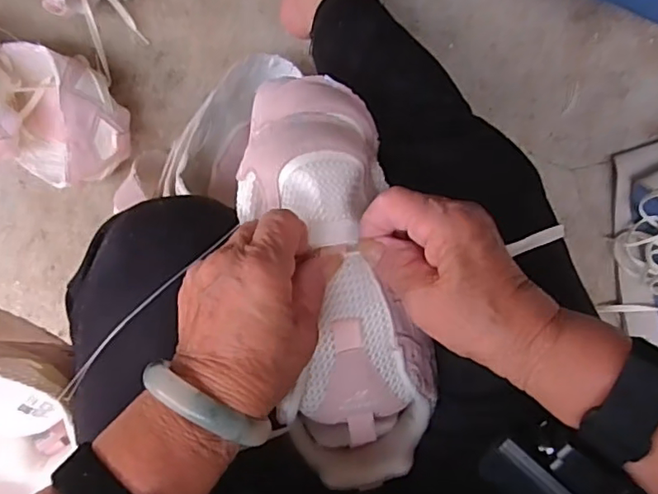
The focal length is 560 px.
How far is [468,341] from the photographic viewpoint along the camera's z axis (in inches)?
10.32

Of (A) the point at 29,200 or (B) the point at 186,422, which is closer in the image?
(B) the point at 186,422

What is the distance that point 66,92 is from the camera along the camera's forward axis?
60.2cm

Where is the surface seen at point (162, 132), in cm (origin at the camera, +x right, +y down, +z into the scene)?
(-20.5, -14.0, 70.3)

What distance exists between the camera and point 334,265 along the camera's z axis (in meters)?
0.312

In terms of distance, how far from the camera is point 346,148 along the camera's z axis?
0.327 meters

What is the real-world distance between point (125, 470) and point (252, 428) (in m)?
0.056

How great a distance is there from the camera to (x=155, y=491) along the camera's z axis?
227 millimetres

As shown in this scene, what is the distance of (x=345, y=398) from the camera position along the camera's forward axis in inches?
12.59

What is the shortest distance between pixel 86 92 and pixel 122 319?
0.399 meters

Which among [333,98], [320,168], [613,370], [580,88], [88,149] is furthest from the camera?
[580,88]

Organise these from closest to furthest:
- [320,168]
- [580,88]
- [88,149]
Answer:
[320,168]
[88,149]
[580,88]

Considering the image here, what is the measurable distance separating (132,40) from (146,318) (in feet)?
1.676

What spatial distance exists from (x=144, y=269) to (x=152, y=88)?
457 mm

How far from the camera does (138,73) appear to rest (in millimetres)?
708

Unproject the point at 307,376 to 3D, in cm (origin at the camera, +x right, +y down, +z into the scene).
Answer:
(-1.2, 7.5, 31.7)

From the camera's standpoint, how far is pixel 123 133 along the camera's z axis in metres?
0.640

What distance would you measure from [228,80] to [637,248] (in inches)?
20.38

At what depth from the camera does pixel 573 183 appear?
0.686 meters

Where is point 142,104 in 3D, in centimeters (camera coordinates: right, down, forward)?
(-23.0, -17.4, 70.5)

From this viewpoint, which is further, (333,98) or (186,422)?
(333,98)

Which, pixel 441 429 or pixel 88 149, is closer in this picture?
pixel 441 429
